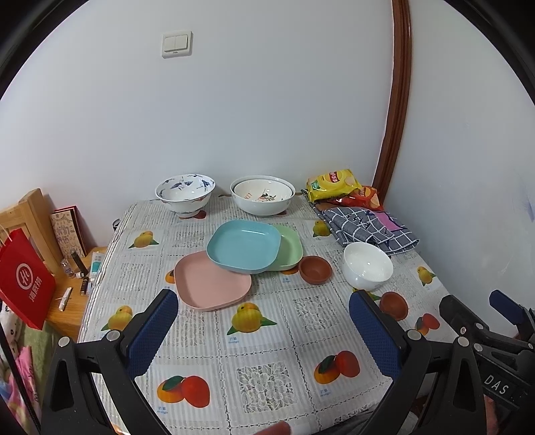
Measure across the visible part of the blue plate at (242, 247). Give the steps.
True size ≈ 14.3 cm
Edges: (211, 238), (277, 254)
Size in the image = √((277 - 211)² + (254 - 238)²) = 68 px
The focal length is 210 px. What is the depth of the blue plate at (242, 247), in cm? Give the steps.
Distance = focal length · true size / size in the image = 210 · 14.3 / 68 = 44.2 cm
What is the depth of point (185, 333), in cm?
30.0
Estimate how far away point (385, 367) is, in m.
0.062
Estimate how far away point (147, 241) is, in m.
0.469
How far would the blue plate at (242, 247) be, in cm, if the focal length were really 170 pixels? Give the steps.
Distance = focal length · true size / size in the image = 170 · 14.3 / 68 = 35.8 cm
